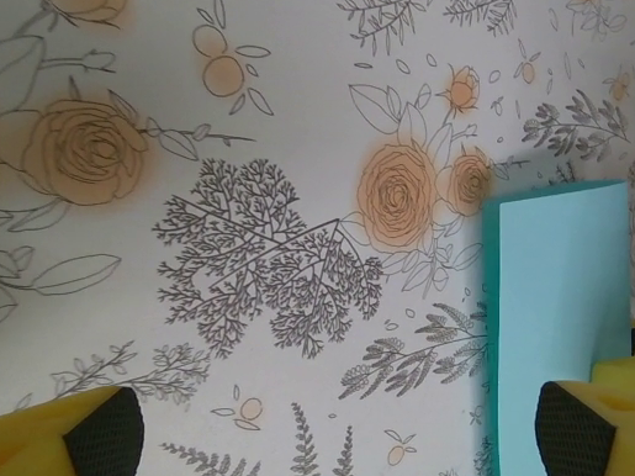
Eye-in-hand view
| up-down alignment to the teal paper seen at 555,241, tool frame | Down: 0.029 m. |
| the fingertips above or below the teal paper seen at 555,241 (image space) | Below. |
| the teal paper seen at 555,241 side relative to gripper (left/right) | Right. |
